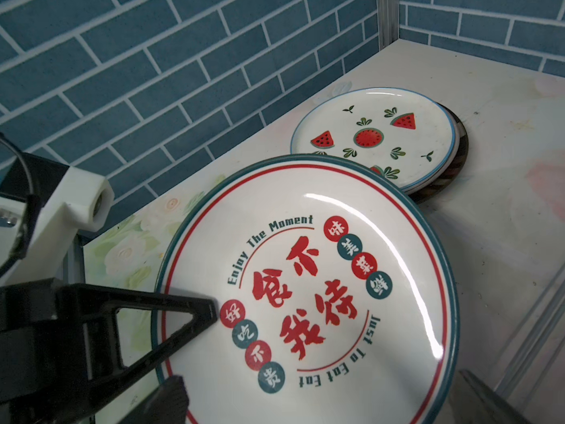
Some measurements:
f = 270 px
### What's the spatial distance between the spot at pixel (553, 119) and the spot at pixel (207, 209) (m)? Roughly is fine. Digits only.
0.44

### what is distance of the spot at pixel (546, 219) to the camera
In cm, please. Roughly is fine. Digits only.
25

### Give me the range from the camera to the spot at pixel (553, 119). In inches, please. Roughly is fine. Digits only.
13

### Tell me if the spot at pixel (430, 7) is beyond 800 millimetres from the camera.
No

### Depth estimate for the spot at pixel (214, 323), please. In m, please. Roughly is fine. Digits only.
0.19

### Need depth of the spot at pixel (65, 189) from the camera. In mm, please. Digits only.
167

